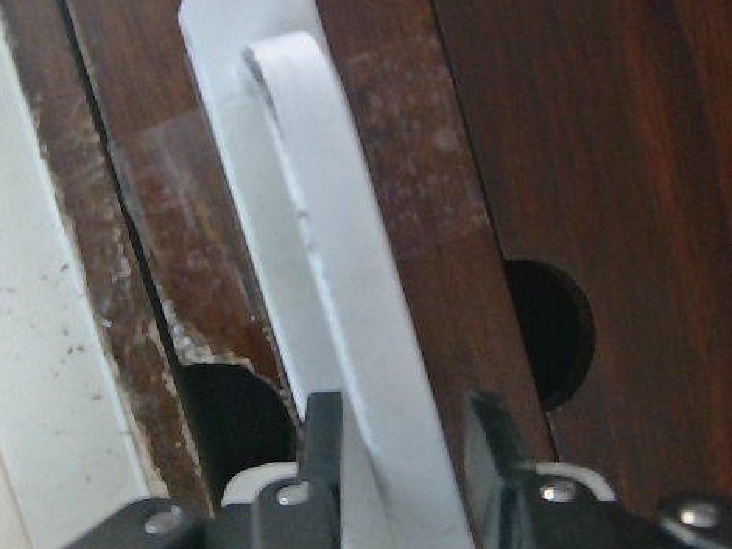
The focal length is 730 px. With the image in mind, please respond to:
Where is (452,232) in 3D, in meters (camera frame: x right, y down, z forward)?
(0.021, -0.010, 0.174)

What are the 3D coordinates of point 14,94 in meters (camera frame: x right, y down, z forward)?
(-0.075, -0.039, 0.153)

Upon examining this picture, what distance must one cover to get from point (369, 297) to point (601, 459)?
87 mm

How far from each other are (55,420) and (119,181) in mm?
55

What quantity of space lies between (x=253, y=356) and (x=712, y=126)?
5.13 inches

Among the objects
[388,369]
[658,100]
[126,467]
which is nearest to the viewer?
[388,369]

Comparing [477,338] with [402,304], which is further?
[477,338]

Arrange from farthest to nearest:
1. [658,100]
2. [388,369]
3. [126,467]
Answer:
1. [658,100]
2. [126,467]
3. [388,369]

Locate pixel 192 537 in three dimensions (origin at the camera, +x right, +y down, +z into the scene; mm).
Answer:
(-25, 38, 105)

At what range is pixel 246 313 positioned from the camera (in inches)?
6.38

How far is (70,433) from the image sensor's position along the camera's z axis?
16.1cm

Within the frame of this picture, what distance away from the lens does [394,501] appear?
0.14m

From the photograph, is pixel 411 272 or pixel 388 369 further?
pixel 411 272

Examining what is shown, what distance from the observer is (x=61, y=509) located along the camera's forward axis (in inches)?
6.35

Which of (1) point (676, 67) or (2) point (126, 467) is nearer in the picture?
(2) point (126, 467)

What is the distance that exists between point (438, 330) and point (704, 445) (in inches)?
3.12

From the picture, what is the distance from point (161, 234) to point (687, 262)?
13.1cm

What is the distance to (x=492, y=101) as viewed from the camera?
0.17 meters

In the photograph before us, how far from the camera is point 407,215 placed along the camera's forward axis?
0.562ft

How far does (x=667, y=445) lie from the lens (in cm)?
19.0

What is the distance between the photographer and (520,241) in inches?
7.02

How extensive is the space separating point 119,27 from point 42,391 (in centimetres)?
8.1

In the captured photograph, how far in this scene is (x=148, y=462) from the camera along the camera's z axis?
0.522 feet
